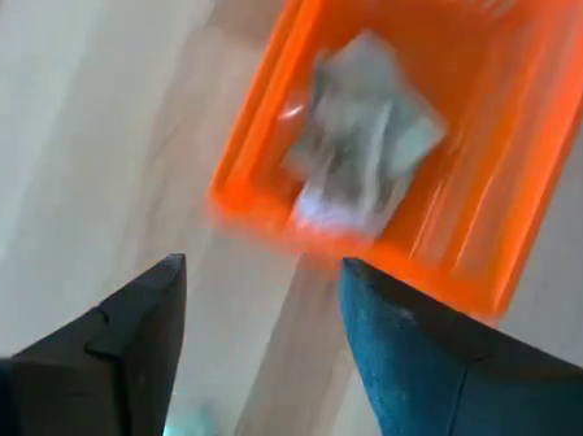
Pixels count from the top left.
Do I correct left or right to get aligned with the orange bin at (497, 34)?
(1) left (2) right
2
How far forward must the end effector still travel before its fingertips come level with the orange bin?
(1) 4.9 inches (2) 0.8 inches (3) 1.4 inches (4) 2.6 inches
1
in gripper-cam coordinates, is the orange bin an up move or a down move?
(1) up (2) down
1
